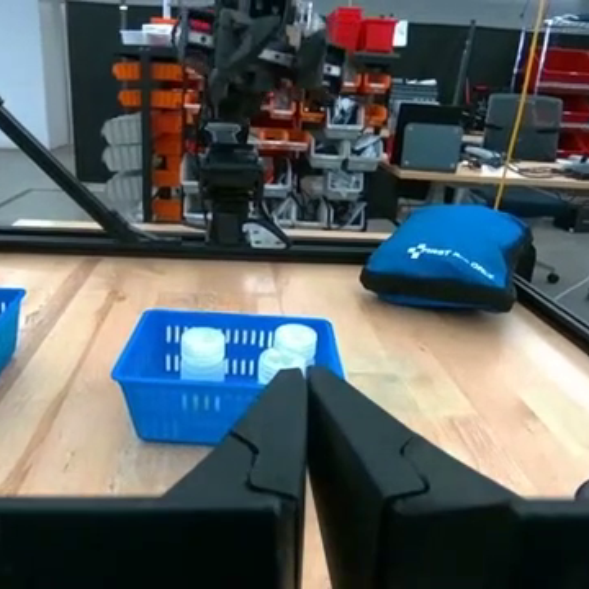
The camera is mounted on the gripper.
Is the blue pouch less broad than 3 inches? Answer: no
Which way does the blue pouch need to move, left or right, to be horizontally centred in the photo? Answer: left
